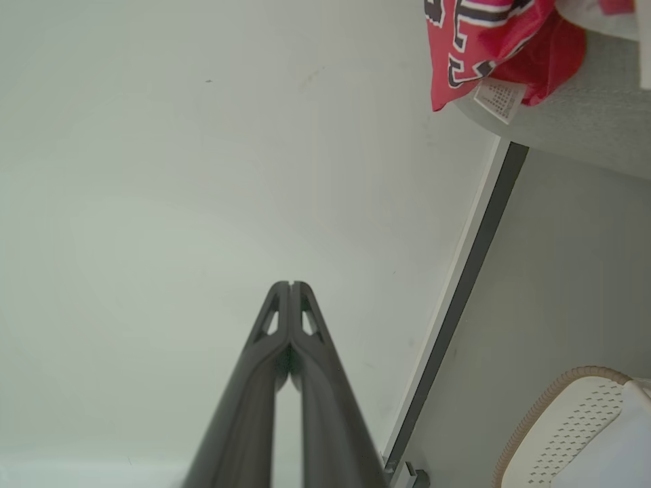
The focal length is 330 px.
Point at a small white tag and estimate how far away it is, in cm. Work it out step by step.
Location: (499, 95)
Edge pixels: (478, 83), (518, 106)
Apparent span = sqrt((518 - 478)**2 + (106 - 83)**2) = 46 px
Real span ~ 2.6 cm
Distance from the camera = focal length * real span / apparent span = 330 * 2.6 / 46 = 18.7 cm
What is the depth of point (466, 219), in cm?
66.3
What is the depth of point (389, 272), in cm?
71.2
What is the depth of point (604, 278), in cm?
46.3
